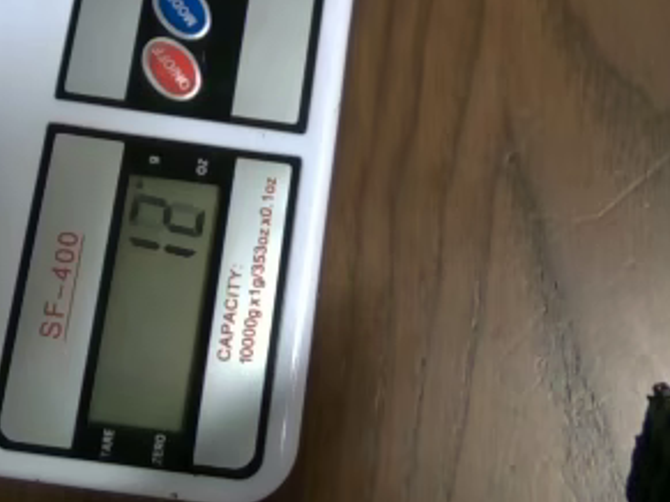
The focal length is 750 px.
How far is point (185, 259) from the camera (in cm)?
15.9
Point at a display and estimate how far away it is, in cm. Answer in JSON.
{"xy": [164, 238], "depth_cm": 16.0}
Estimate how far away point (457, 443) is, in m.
0.165
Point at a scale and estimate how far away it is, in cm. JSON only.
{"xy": [37, 240], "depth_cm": 15.8}
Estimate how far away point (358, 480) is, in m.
0.164
